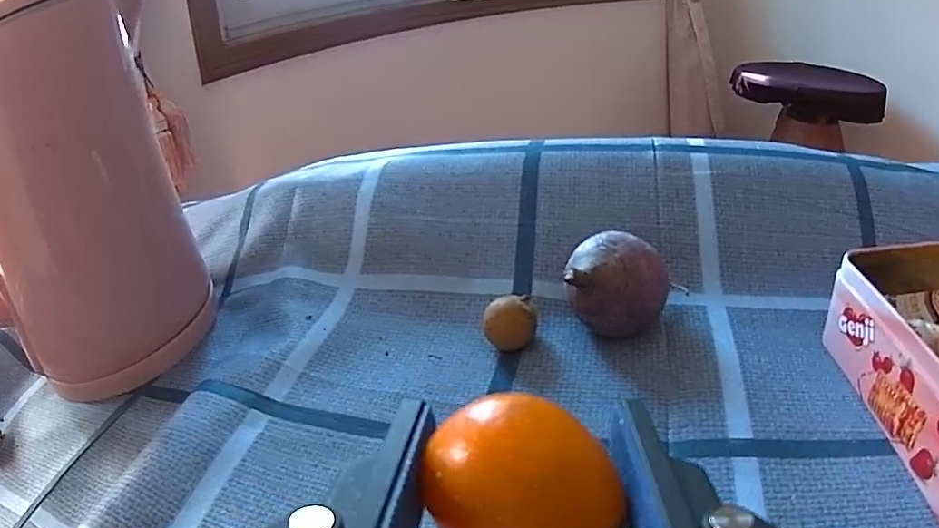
> Which way would a fan aimed from the purple fruit at pixel (617, 284) at the pink kettle push the air, right or left as seen by the camera?
1) left 2) right
1
> A caption banner slides in from one edge of the photo. From which edge, top or bottom, must it come to cover the pink kettle before the small brown fruit at pixel (511, 322)?
1) bottom 2) top
2
> If I'm setting the small brown fruit at pixel (511, 322) down, will it need less room than the purple fruit at pixel (617, 284)?
1) yes 2) no
1
> If the aim is to nudge the purple fruit at pixel (617, 284) so it ends up nearer the pink kettle, should the gripper contact the purple fruit at pixel (617, 284) on its left or right side from the camera's perspective?
1) right 2) left
1
> If the small brown fruit at pixel (511, 322) and the purple fruit at pixel (617, 284) were each packed in a box cut exactly to size, which box would the small brown fruit at pixel (511, 322) go into, the bigger box or the smaller box?
1) the bigger box 2) the smaller box
2
